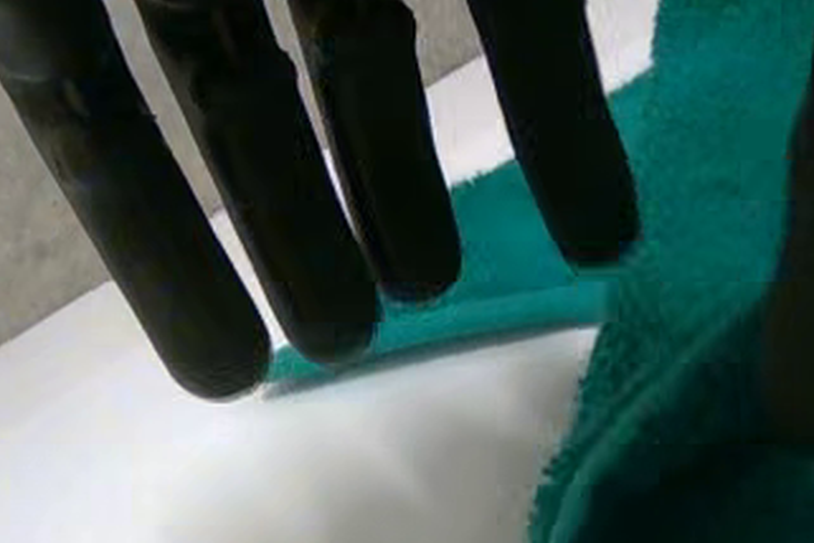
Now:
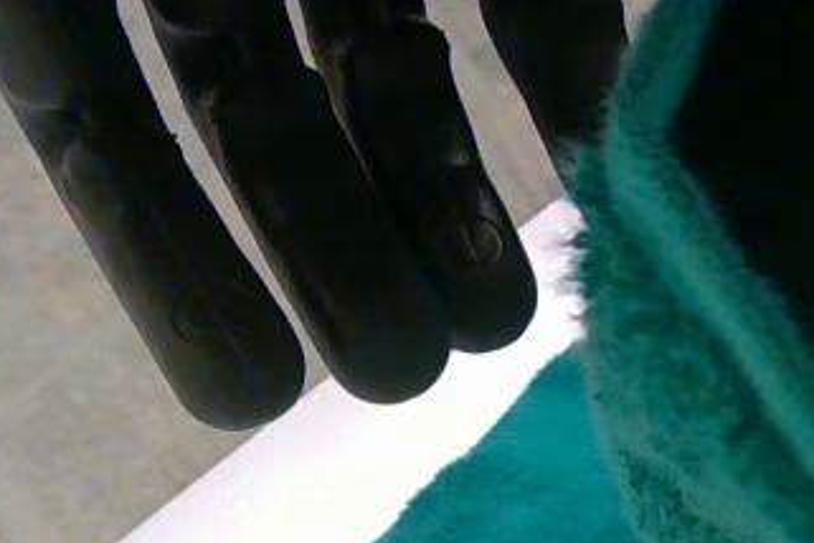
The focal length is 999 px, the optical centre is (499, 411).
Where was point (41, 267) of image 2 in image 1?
out of view
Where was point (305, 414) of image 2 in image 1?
hidden
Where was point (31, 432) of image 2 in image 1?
out of view
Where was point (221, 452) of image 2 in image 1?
[30, 316]
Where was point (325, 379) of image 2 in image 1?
hidden
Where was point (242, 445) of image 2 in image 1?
[59, 308]
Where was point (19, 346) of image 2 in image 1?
out of view
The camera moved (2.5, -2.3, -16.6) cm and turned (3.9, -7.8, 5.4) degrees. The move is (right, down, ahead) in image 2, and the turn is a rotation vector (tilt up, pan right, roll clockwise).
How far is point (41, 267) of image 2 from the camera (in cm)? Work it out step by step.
Same point in image 1: out of view, so can't triangulate
Depth ≈ 64.6 cm
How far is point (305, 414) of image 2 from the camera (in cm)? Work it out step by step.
Same point in image 1: hidden, so can't triangulate
Depth ≈ 66.9 cm
